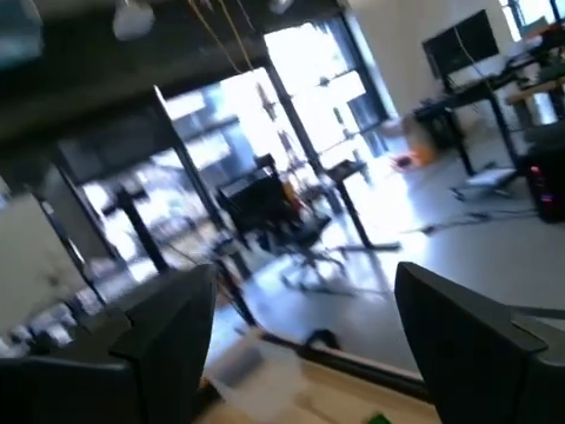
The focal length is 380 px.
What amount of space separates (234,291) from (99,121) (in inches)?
86.77

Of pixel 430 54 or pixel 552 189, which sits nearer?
pixel 552 189

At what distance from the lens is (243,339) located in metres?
0.995

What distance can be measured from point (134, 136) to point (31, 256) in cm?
152.2

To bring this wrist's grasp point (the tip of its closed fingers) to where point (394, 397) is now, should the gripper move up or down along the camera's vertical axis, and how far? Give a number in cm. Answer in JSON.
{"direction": "down", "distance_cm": 26.7}

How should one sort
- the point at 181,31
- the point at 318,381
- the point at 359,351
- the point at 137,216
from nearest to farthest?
the point at 318,381
the point at 137,216
the point at 359,351
the point at 181,31

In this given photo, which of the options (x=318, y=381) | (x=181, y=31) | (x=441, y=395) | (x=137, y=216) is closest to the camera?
(x=441, y=395)

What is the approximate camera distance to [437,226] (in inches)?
138.67

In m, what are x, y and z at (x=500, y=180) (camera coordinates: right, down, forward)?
(1.925, -0.275, 3.397)

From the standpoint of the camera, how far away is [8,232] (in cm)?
292.0

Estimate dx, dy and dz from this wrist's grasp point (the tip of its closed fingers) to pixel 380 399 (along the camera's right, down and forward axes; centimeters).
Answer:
(14.5, 27.5, 48.7)

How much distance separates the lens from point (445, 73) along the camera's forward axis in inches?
134.27

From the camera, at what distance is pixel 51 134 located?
350.9cm

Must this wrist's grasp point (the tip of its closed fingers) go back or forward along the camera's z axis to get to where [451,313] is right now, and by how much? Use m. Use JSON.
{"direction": "back", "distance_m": 0.031}

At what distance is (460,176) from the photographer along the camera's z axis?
4402 mm

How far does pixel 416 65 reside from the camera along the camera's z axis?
466.0 cm

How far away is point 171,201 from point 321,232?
1.595 m

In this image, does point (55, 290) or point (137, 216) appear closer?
point (137, 216)

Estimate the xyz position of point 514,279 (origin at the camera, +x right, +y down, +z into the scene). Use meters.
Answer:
(1.366, 0.399, 2.261)

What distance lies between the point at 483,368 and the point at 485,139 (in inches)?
208.36

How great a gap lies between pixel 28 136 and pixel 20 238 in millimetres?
1057

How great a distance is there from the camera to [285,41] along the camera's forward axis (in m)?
4.696

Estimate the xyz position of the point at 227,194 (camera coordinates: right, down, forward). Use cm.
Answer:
(-37.5, -11.6, 260.5)

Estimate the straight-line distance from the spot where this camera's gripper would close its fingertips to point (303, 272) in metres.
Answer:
3.894

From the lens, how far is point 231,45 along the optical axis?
4.411 metres

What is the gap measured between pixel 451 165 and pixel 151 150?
3698 mm
